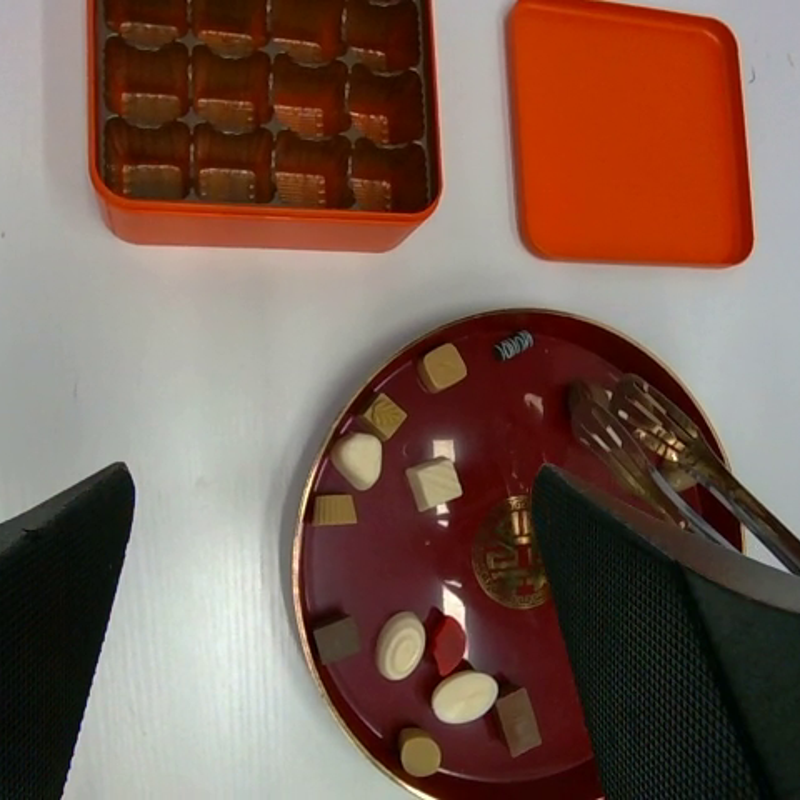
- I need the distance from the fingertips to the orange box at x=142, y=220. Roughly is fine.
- 24 centimetres
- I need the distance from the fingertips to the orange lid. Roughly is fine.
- 42 centimetres
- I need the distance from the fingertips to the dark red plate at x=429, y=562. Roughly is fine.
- 26 centimetres
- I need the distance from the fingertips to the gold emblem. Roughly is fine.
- 29 centimetres
